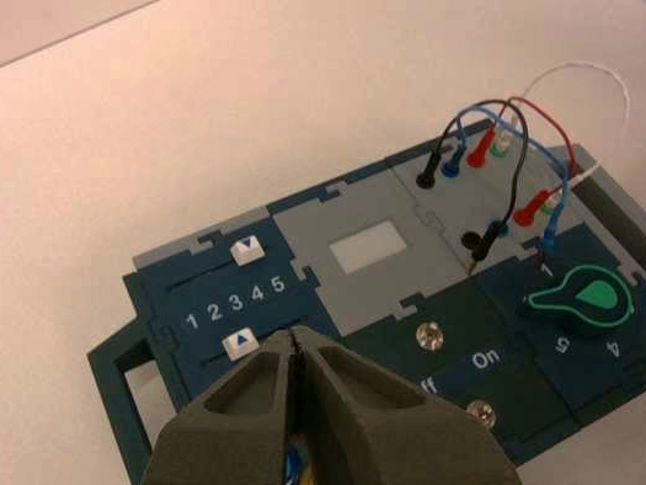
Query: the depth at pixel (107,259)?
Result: around 44cm
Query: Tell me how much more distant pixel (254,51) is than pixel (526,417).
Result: around 25cm
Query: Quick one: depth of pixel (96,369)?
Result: around 31cm
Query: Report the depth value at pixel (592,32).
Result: around 65cm
